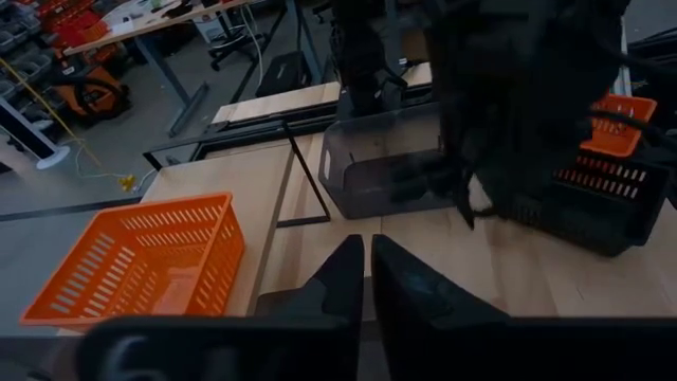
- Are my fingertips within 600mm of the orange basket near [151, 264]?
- yes
